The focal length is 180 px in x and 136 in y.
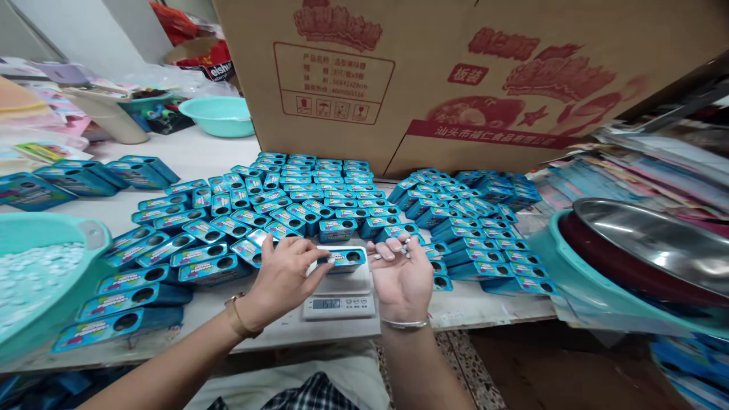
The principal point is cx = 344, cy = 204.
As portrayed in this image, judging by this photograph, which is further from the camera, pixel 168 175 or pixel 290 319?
pixel 168 175

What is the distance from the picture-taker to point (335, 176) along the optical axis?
0.521 meters

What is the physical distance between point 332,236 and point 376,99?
0.431 metres

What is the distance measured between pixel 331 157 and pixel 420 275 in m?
0.503

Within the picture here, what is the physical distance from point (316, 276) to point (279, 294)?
0.188 ft

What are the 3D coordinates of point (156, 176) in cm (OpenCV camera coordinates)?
(-51.1, -10.0, 48.2)

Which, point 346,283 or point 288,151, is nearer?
point 346,283

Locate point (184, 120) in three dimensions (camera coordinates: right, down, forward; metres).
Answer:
(-0.654, -0.453, 0.723)

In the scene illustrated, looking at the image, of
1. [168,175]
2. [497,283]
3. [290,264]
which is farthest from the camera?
[168,175]

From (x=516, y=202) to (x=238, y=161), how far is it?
1.109 m

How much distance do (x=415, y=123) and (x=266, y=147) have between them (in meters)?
0.441

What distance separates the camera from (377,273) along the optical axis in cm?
25.4

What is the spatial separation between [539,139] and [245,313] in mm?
888

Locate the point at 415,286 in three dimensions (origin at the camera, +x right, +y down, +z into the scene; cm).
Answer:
(8.5, 13.0, 21.3)

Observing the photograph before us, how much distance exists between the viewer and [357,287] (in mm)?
357

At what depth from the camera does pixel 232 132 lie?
0.761 meters

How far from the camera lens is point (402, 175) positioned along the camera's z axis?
2.152 feet

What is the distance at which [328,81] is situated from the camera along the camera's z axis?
1.253 feet

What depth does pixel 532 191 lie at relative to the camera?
0.604m

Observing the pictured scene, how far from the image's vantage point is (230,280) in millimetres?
352

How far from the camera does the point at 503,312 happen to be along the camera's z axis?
15.49 inches

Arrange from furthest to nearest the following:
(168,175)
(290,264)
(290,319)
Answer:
(168,175), (290,319), (290,264)

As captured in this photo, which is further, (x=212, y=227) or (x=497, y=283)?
(x=497, y=283)
